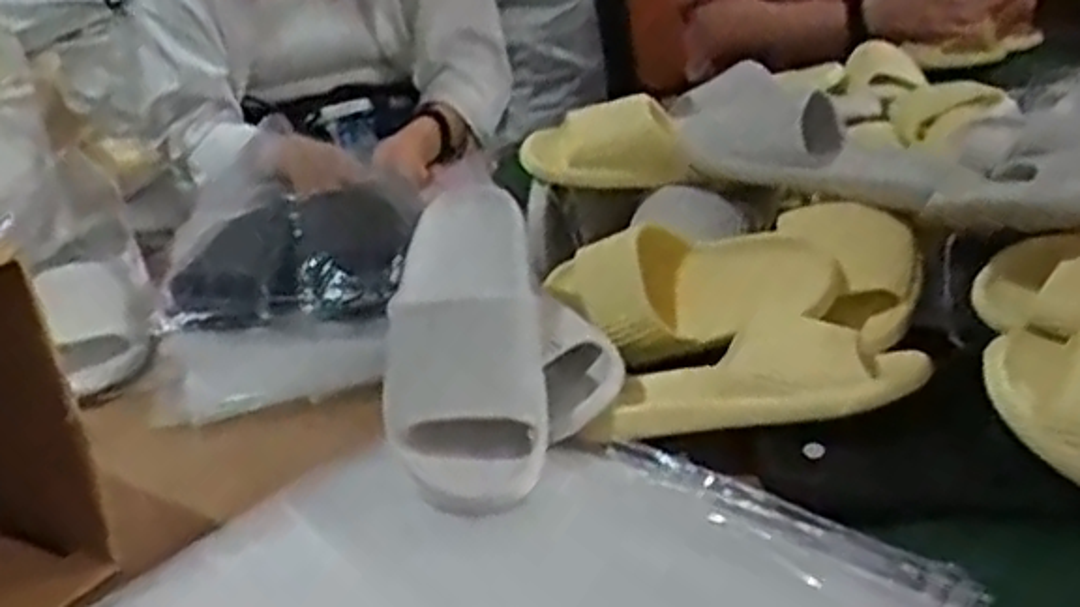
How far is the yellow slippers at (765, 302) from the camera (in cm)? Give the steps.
Endpoints: (544, 287), (915, 243)
Physical size ≈ 28.7 cm
Size in pixels = √((915 − 544)² + (287 − 243)²) = 374 px
Focal length ≈ 1060 px
Distance = focal length × physical size ÷ size in pixels = 1060 × 28.7 ÷ 374 = 81.3 cm
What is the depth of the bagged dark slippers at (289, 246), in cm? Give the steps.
Endpoints: (177, 232), (413, 232)
Physical size ≈ 23.1 cm
Size in pixels = 413 − 177 = 236 px
Distance = focal length × physical size ÷ size in pixels = 1060 × 23.1 ÷ 236 = 103.8 cm
